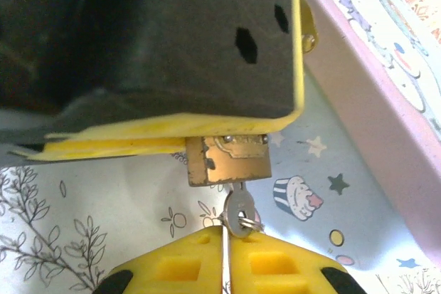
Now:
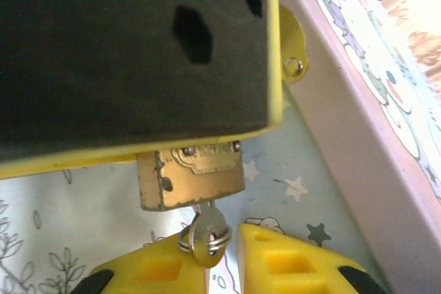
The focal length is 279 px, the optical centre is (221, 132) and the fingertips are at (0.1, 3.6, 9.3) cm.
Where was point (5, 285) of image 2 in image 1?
[34, 244]
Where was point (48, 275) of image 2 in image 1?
[72, 239]
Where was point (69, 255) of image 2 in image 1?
[92, 223]
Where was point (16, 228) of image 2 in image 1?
[44, 195]
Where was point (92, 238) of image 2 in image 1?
[114, 209]
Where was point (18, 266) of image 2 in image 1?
[45, 229]
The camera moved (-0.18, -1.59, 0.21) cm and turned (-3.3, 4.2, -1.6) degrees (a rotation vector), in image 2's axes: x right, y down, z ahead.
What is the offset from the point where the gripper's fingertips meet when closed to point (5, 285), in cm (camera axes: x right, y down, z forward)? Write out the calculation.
Match in image 1: (34, 244)
Lens distortion: small
Corrected for the turn = (34, 244) rotated by (3.3, -4.2, 1.6) degrees = (4, 226)
Parallax in y = 226 - 285 = -59 px
Pixels from centre = 226 - 132 = 94 px
Depth = (focal length × move down - pixels from centre × move ahead) / parallax = (279 × (-1.59) - 94 × 0.21) / (-59) = (-443.61 - 19.74) / (-59) = -463.35 / (-59) = 7.9 cm
Right of the camera = (x - centre x) × depth / focal length = (5 - 221) × 7.9 / 279 = -6.1 cm
Down from the camera = (y - centre y) × depth / focal length = (285 - 132) × 7.9 / 279 = 4.3 cm
Offset = (right, down, depth) - fingertips = (-6.1, 4.3, 7.9) - (0.1, 3.6, 9.3) = (-6.2, 0.7, -1.4) cm
Between the fingers? no
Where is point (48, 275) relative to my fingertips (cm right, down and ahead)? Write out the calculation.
Match in image 1: (72, 239)
Lens distortion: small
Corrected for the turn = (72, 239) rotated by (3.3, -4.2, 1.6) degrees = (45, 221)
Parallax in y = 221 - 275 = -54 px
Pixels from centre = 221 - 132 = 89 px
Depth = (focal length × move down - pixels from centre × move ahead) / parallax = (279 × (-1.59) - 89 × 0.21) / (-54) = (-443.61 - 18.69) / (-54) = -462.3 / (-54) = 8.6 cm
Right of the camera = (x - centre x) × depth / focal length = (48 - 221) × 8.6 / 279 = -5.3 cm
Down from the camera = (y - centre y) × depth / focal length = (275 - 132) × 8.6 / 279 = 4.4 cm
Offset = (right, down, depth) - fingertips = (-5.3, 4.4, 8.6) - (0.1, 3.6, 9.3) = (-5.4, 0.8, -0.7) cm
Between the fingers? no
